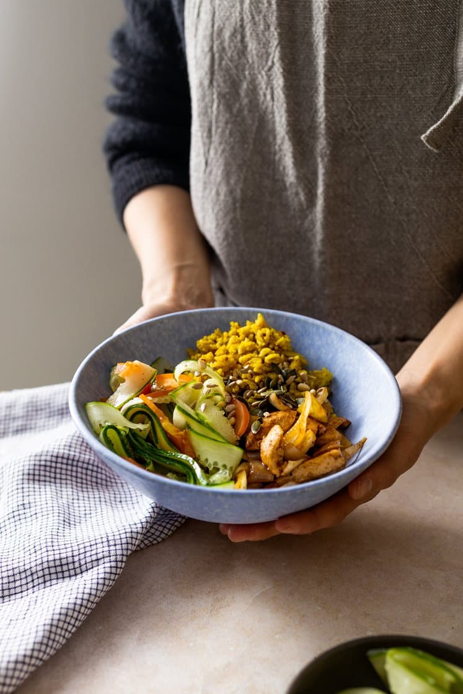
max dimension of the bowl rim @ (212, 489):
204 mm
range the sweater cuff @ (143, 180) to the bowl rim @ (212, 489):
413 mm
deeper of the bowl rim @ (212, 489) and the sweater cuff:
the sweater cuff
